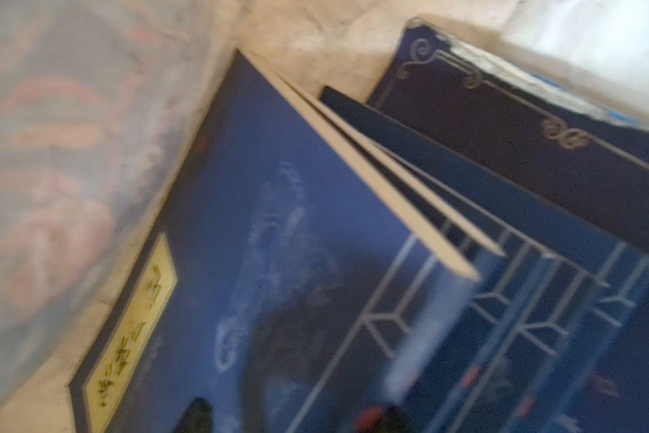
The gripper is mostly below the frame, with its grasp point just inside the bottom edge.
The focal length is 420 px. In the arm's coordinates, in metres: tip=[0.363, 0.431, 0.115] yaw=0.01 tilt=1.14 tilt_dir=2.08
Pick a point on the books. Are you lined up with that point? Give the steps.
Books: pixel (283, 262)
Spot straight below the gripper: (310, 419)
Gap right in the picture ≈ -0.011 m
Gap up in the picture ≈ 0.038 m
Picture right, in the arm's axes = (cos(yaw), sin(yaw)) = (cos(0.01), sin(0.01)) = (1.000, 0.010)
Picture up, in the arm's axes = (-sin(yaw), cos(yaw)) = (-0.010, 1.000)
Move = gap right × picture right + gap up × picture up = -0.011 × (1.000, 0.010) + 0.038 × (-0.010, 1.000) = (-0.011, 0.038) m
Goal = tip + move = (0.363, 0.431) + (-0.011, 0.038) = (0.352, 0.469) m
Length of the move = √((-0.011)² + 0.038²) = 0.040 m
Lined up (within 0.02 m)? 0.040 ≥ 0.02, so no
